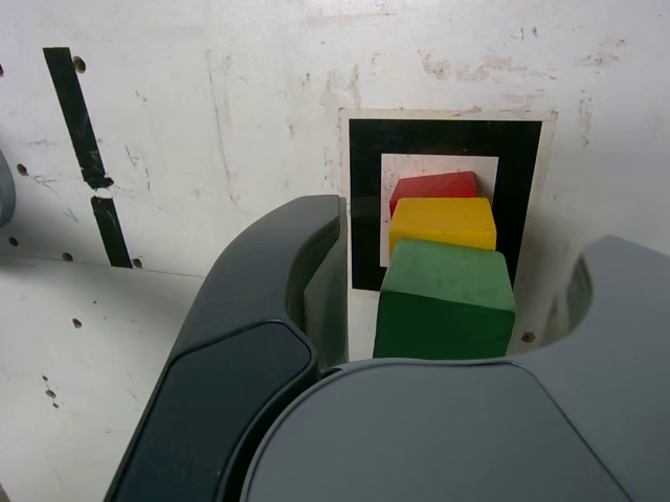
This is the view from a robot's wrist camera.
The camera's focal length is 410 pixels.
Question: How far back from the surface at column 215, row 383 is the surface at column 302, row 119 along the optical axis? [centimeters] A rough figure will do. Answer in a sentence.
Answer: From the viewpoint, the surface at column 302, row 119 is farther than the surface at column 215, row 383 by approximately 16 cm.

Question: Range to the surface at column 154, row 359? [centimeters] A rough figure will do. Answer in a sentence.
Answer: From where the picture was taken, the surface at column 154, row 359 is about 35 cm away.

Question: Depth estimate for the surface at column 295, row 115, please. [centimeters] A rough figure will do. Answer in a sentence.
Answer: The surface at column 295, row 115 sits 23 cm from the camera.

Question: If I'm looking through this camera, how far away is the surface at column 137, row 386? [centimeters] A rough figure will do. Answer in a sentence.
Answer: From where the picture was taken, the surface at column 137, row 386 is about 37 cm away.

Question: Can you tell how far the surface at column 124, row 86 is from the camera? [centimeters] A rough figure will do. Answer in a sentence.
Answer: Relative to the camera, the surface at column 124, row 86 sits at a depth of 24 cm.

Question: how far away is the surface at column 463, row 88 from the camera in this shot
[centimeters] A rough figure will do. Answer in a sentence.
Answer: From the viewpoint of this photo, the surface at column 463, row 88 is 20 cm away.

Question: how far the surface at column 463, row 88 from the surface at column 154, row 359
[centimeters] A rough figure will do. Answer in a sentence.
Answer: The direct distance between the surface at column 463, row 88 and the surface at column 154, row 359 works out to 32 cm.

